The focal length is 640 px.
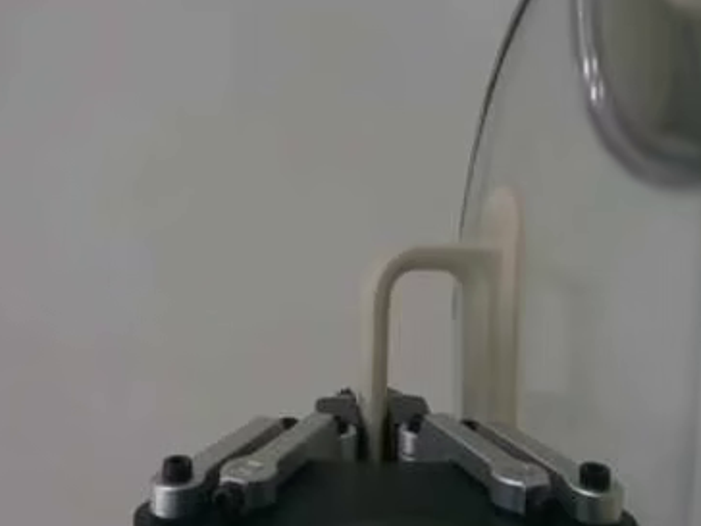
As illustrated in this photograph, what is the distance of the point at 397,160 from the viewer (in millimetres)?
577

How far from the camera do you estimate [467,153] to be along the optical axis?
1.886 ft

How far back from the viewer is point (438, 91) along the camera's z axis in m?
0.570

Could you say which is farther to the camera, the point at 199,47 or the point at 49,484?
the point at 49,484

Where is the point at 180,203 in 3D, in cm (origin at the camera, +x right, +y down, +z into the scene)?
(-15.9, -5.6, 58.6)

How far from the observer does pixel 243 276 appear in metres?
0.591

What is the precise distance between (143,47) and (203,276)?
0.706 feet

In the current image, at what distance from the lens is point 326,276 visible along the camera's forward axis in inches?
23.18

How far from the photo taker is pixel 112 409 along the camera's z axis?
0.607 meters

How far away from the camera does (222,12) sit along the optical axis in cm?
56.9

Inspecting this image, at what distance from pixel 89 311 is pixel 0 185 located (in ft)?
0.462

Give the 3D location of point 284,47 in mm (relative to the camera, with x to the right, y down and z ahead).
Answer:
(-61, -196, 571)

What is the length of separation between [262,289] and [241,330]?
0.043 meters

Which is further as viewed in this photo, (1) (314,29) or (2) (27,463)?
(2) (27,463)

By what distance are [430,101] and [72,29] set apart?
1.092ft

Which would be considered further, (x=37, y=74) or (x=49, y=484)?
(x=49, y=484)

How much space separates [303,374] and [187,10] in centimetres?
35.1

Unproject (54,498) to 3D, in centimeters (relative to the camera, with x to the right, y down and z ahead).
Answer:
(-28.9, 22.9, 61.7)

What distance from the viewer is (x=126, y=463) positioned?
0.613m

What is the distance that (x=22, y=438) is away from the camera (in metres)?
0.611

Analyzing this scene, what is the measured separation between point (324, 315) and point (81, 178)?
25.7 cm
